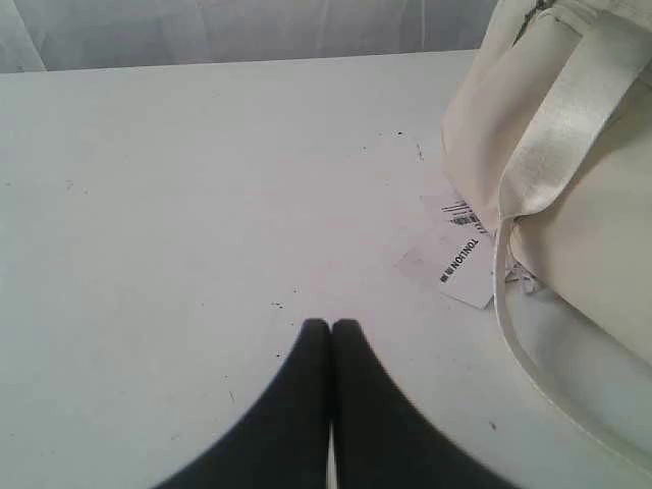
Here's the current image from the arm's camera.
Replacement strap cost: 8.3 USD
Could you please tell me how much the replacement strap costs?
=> 8.3 USD
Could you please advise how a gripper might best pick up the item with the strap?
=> Grasp it by the strap
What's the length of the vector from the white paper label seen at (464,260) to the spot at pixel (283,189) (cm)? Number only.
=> 16.6
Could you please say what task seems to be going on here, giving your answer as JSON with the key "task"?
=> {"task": "handling a beige fabric bag on a white table"}
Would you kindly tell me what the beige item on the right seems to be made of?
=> It seems to be made of a woven fabric, such as canvas.
